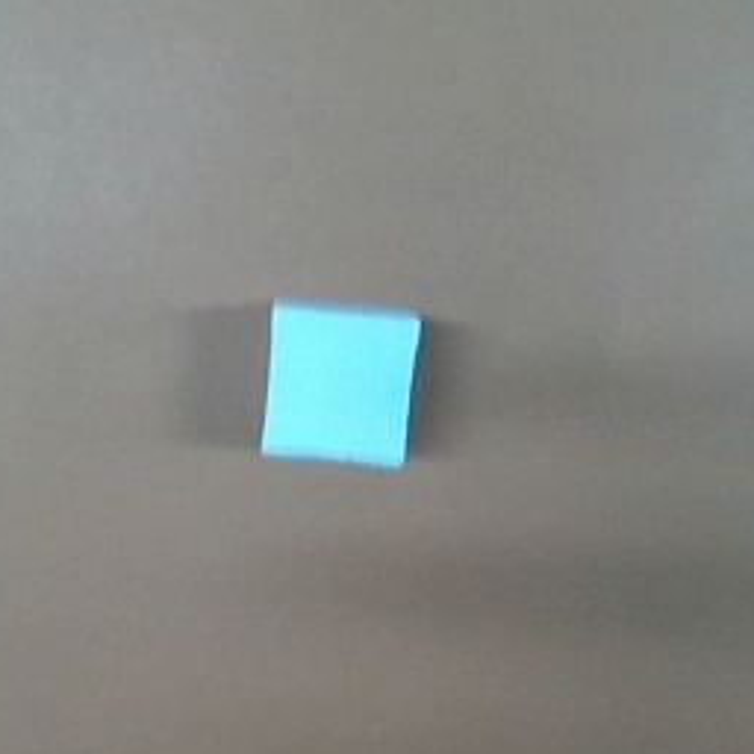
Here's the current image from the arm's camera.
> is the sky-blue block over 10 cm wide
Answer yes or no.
no
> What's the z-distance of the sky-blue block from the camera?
I'd estimate 46.0 cm.
